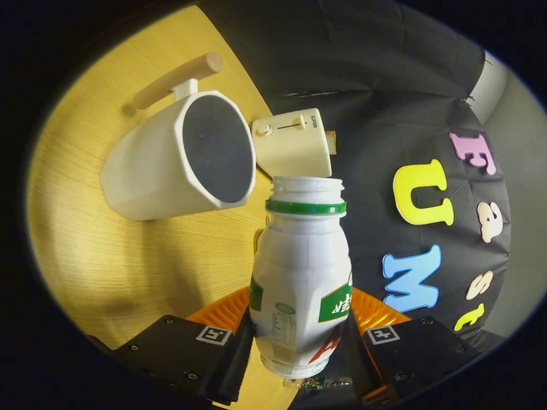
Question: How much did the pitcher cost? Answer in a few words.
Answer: Can't tell from the photo.

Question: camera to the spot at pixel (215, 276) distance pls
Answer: 10.2 inches, roughly.

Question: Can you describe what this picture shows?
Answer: A gripper holds a white bottle with a green ring near its neck, beside a wooden surface with a white pitcher and a cream toaster, and colourful letters on a black backdrop.

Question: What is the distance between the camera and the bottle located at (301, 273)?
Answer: Estimated at 3.0 inches.

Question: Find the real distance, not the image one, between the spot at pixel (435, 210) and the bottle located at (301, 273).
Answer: The distance is about 31.1 inches.

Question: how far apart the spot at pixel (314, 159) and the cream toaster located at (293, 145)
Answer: Close to 2.5 inches.

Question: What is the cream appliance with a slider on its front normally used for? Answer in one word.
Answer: Toasting

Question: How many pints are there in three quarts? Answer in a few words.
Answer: Six pints.

